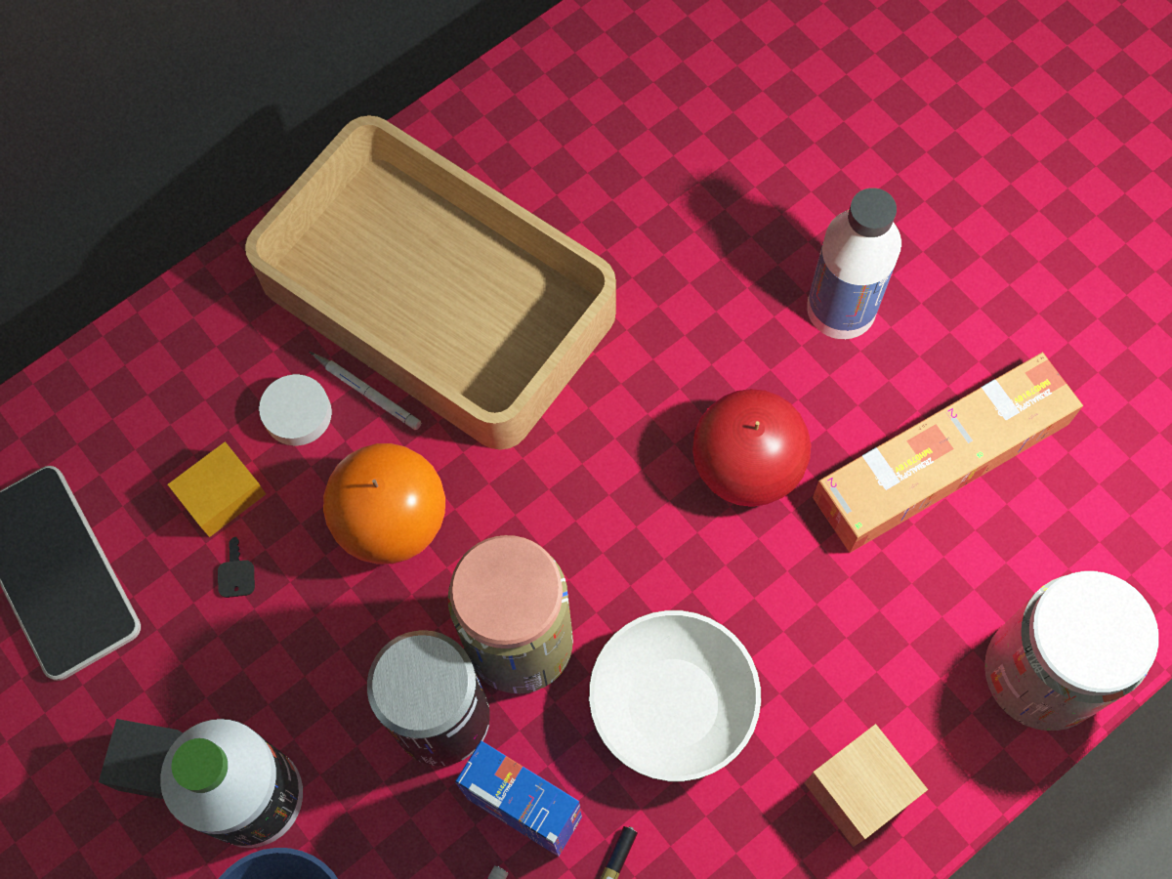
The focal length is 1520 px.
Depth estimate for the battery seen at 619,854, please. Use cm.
The battery seen at 619,854 lies at roughly 99.3 centimetres from the camera.

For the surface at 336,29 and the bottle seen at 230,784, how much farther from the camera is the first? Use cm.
The additional distance from the camera to the surface at 336,29, beyond the bottle seen at 230,784, is 30.4 centimetres.

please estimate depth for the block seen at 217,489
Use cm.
The block seen at 217,489 has a depth from the camera of 107.1 centimetres.

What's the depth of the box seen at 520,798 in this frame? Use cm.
The box seen at 520,798 lies at roughly 93.0 centimetres from the camera.

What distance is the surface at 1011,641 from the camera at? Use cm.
From where the picture was taken, the surface at 1011,641 is about 96.6 centimetres away.

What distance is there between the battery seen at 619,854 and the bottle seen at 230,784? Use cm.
Measured in 3D, the distance from the battery seen at 619,854 to the bottle seen at 230,784 is 25.8 centimetres.

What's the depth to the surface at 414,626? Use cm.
The surface at 414,626 appears at a camera distance of 105.9 centimetres.

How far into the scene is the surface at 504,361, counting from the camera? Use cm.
The surface at 504,361 is at a depth of 112.5 centimetres.

